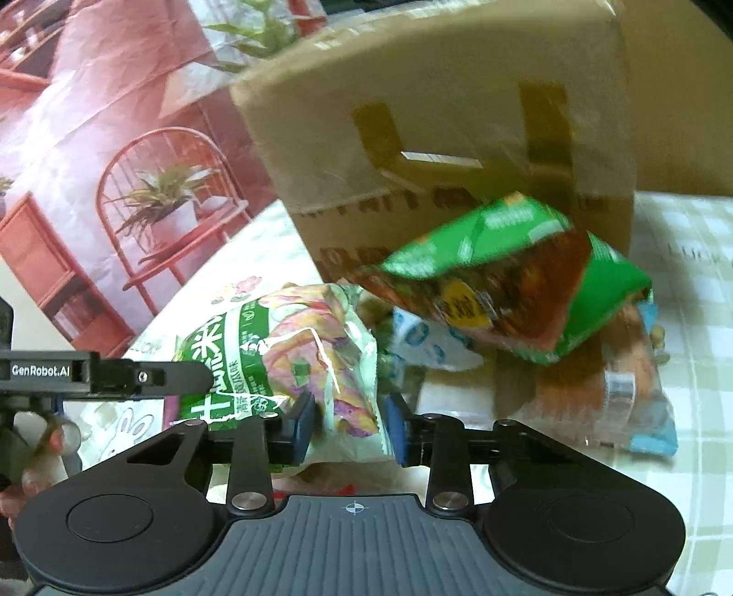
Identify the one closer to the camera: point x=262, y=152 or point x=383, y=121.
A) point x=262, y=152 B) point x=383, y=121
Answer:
B
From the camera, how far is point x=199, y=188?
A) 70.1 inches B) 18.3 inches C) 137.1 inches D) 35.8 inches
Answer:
D
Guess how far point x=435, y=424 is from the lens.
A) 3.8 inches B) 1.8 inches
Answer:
A
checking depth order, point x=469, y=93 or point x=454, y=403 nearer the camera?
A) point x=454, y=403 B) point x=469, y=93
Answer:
B
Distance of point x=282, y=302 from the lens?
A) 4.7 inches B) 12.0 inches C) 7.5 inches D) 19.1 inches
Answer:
C
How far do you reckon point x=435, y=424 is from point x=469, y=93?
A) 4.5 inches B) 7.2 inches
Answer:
B
